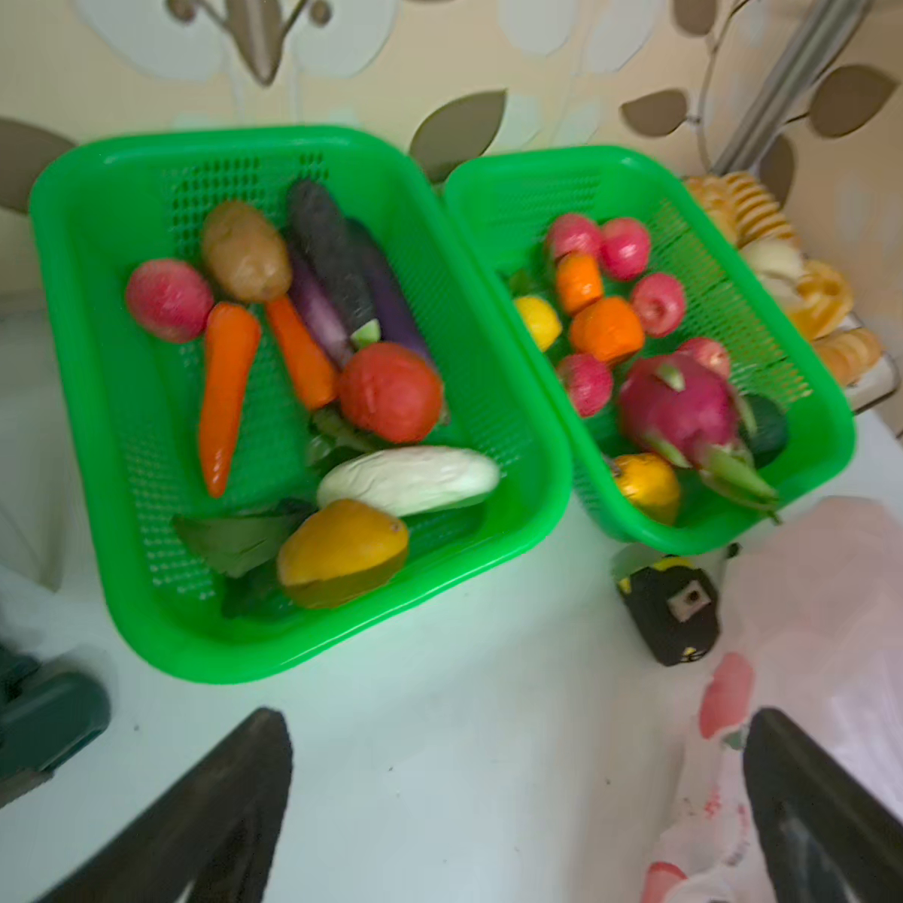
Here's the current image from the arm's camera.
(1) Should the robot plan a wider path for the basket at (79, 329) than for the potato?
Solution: Yes.
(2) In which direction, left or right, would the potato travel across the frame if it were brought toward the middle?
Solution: Right.
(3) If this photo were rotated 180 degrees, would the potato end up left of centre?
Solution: No.
